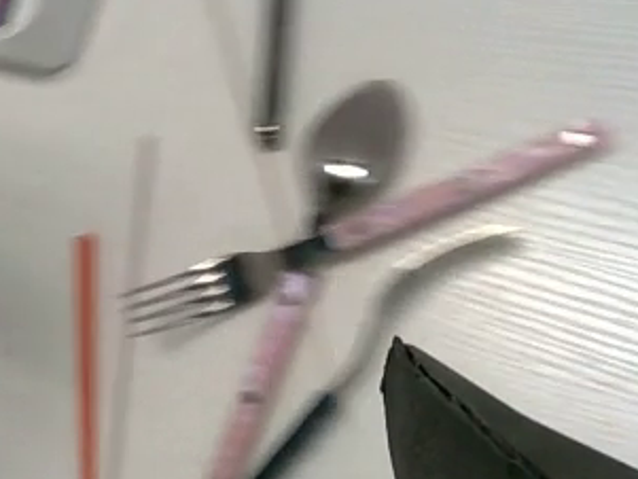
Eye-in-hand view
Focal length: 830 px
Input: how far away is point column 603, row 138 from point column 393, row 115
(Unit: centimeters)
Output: 8.6 cm
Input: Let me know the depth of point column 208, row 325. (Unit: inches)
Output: 15.3 in
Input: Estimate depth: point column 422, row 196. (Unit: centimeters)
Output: 35.7 cm
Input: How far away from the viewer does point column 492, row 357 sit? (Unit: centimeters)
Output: 34.0 cm
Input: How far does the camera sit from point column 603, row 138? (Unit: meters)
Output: 0.346 m
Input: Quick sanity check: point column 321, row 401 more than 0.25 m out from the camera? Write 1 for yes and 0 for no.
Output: 1
